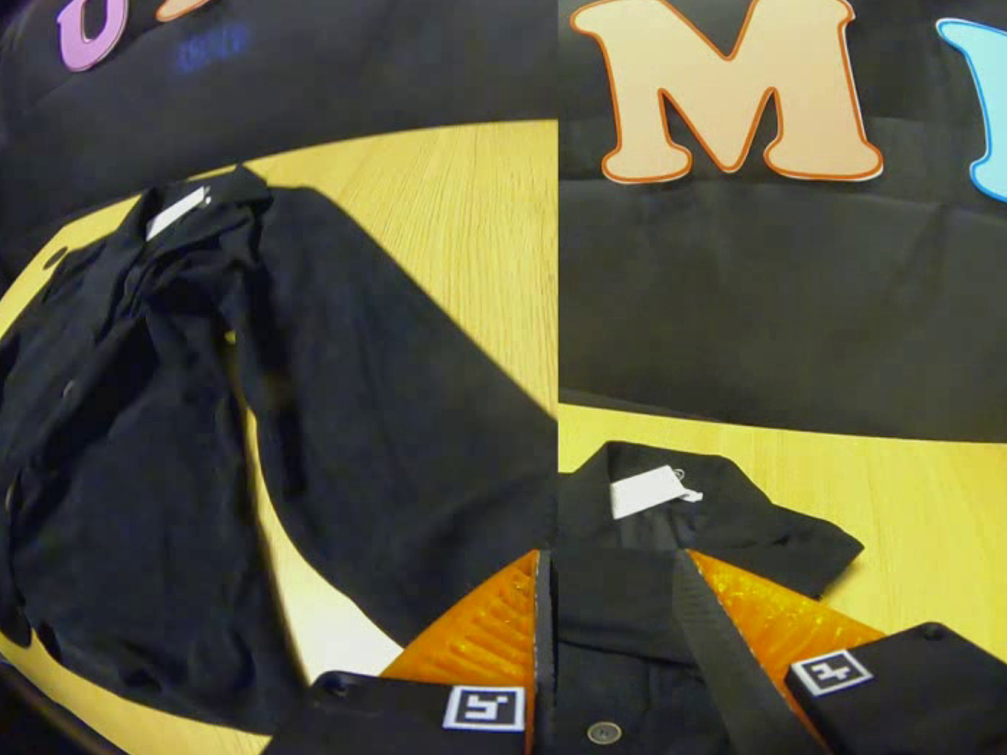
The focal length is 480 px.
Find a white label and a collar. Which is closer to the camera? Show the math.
White label: at (648, 491), depth: about 46.6 cm
Collar: at (745, 533), depth: about 38.5 cm
Compare the depths: 38.5 < 46.6
Answer: collar
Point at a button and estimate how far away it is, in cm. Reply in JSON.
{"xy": [603, 732], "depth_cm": 22.6}
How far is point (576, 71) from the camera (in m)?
0.462
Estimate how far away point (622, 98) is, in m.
0.469
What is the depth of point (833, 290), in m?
0.486
